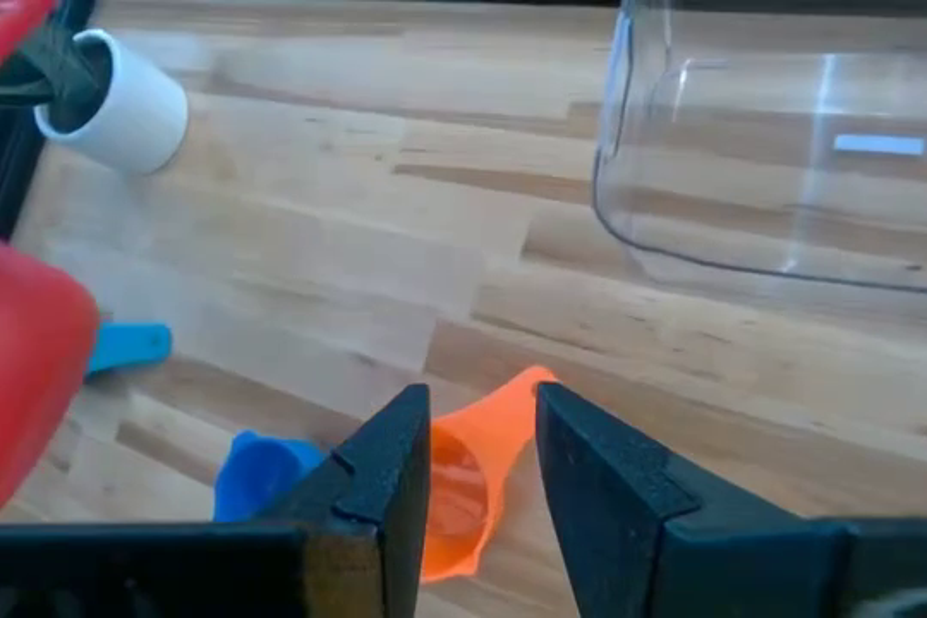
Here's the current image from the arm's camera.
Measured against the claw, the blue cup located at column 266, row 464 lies left.
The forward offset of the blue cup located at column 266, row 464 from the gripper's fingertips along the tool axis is 22.1 centimeters.
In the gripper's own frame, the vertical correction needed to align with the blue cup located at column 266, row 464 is 17.5 centimeters down.
